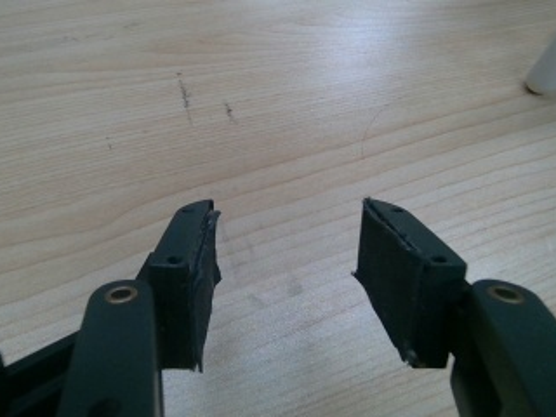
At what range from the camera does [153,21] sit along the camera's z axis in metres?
0.235

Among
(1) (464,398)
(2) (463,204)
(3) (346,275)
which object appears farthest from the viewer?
(2) (463,204)

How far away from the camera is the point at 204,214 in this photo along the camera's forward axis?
0.093 m

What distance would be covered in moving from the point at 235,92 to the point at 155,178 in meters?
0.068

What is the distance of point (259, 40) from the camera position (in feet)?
0.756

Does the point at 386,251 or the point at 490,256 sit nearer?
the point at 386,251

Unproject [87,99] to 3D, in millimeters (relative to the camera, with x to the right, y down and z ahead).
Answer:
(-103, -59, 196)

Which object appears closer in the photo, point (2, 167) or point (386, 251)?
point (386, 251)

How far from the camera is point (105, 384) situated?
49 millimetres

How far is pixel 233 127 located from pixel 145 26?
0.103 metres

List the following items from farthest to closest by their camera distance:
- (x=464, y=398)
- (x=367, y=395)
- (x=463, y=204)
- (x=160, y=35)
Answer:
(x=160, y=35) → (x=463, y=204) → (x=367, y=395) → (x=464, y=398)

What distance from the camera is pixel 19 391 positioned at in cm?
5.7

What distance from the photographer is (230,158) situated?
183 mm

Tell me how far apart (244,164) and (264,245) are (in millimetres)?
44

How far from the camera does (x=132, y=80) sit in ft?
0.677

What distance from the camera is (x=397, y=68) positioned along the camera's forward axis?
224mm

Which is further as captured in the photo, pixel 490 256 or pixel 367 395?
pixel 490 256

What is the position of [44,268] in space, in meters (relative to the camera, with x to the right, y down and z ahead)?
(-0.096, 0.025, 0.147)

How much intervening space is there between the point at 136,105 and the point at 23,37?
9.8 centimetres

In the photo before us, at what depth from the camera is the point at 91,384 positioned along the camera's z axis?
48 mm

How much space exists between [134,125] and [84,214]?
0.055 metres

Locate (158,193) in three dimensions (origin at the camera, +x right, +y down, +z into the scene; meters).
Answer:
(-0.055, -0.007, 0.170)

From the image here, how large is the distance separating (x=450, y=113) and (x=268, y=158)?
0.103 m
